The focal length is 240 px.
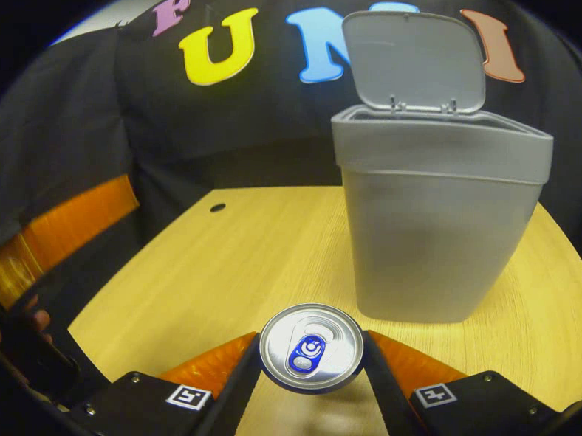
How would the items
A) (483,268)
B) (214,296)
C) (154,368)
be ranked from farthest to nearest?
(214,296) > (154,368) > (483,268)

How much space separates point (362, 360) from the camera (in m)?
0.106

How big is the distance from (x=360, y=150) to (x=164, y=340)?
0.410 metres

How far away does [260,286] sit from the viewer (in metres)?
0.373

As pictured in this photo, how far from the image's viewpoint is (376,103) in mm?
304

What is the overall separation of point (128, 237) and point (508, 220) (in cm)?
106.0

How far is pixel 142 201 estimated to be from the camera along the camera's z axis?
2.468 feet

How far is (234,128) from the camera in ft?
2.239

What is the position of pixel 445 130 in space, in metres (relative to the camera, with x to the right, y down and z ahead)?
(0.097, -0.067, 0.119)

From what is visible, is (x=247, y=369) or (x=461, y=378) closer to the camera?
(x=461, y=378)

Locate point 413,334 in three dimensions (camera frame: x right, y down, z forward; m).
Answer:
(0.152, 0.164, 0.232)

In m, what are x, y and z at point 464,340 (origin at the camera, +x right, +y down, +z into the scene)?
(0.215, 0.171, 0.197)

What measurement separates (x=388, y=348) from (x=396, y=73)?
1.218 feet

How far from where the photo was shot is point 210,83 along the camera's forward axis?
0.596 meters

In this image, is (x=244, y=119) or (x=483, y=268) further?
(x=244, y=119)

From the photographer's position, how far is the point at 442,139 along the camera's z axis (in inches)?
4.85

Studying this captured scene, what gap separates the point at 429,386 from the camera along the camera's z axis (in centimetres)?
5.7

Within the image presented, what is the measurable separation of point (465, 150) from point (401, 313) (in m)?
0.225

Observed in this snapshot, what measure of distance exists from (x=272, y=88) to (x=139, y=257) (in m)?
0.639

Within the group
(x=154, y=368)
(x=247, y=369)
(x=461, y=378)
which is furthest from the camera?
(x=154, y=368)

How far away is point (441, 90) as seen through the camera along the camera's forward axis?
246mm

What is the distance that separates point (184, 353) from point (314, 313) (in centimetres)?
28.5

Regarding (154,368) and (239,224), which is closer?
(154,368)
